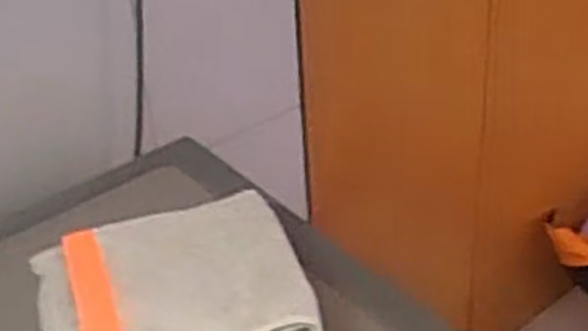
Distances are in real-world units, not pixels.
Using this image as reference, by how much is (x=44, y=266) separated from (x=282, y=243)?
0.595 feet

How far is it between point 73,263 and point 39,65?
26.8cm

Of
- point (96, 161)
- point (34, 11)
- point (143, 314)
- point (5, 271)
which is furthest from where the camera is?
point (96, 161)

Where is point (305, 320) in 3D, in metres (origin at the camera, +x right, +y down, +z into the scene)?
(0.008, 0.109, 0.670)

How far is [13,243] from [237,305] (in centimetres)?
22.9

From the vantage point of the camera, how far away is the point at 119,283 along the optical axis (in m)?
0.72

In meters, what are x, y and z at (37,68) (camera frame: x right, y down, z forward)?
(-0.245, -0.093, 0.940)

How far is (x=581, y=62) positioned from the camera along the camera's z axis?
2.21 m

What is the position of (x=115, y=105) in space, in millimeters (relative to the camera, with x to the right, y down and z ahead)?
(-183, -61, 999)

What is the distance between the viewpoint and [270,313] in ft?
2.23

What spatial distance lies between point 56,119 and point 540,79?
1.53 meters

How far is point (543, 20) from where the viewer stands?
2.15 meters

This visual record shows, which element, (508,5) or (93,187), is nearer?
(93,187)

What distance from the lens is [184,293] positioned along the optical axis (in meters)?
0.71

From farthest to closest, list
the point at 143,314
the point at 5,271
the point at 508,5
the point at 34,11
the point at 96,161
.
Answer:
the point at 508,5 → the point at 96,161 → the point at 34,11 → the point at 5,271 → the point at 143,314

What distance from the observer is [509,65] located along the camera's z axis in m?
2.21

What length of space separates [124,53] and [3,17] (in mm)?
125

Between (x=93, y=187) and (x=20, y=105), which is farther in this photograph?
(x=20, y=105)

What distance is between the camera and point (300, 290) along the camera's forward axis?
703 mm

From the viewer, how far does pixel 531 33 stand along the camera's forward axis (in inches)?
86.13

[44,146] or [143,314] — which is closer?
[143,314]

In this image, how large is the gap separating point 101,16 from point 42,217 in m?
0.22

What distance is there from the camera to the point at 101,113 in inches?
39.17
